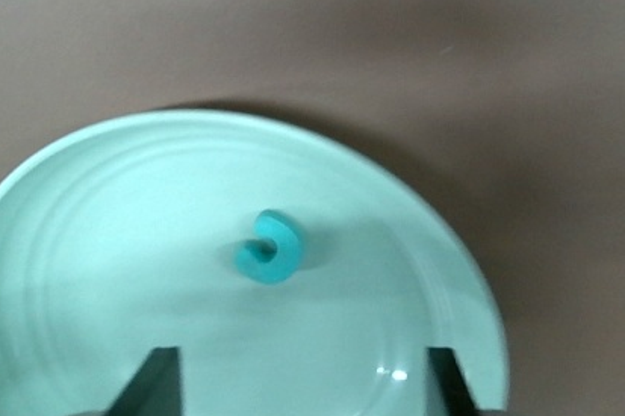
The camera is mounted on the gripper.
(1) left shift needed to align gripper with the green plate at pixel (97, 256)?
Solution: yep
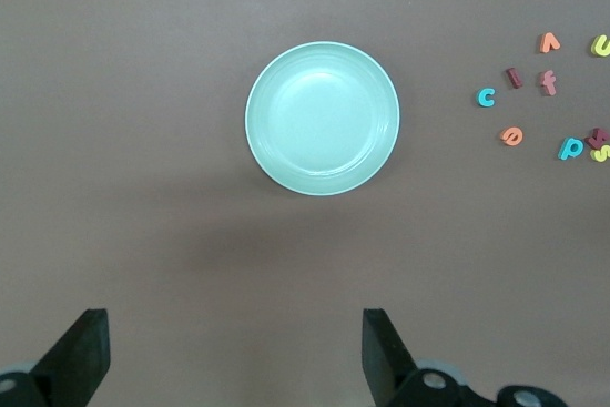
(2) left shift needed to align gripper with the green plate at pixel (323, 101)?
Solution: nope
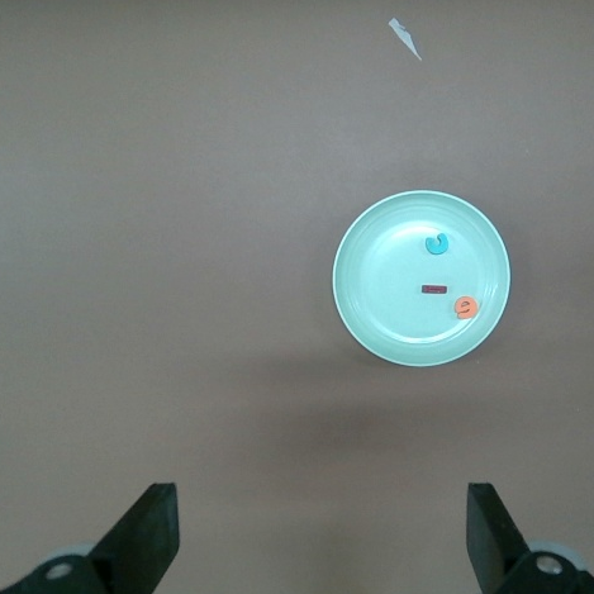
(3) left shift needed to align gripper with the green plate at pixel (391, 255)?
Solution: nope
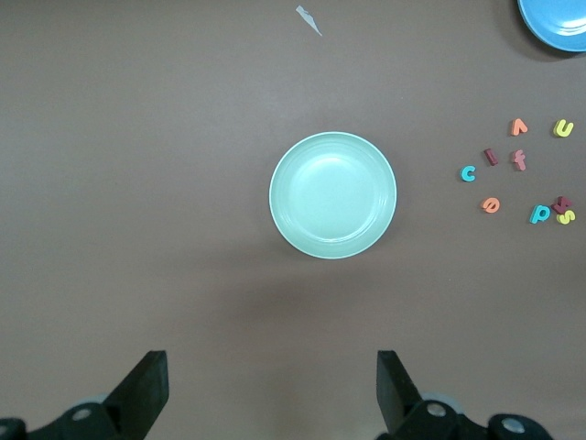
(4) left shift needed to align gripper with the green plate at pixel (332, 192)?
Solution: nope
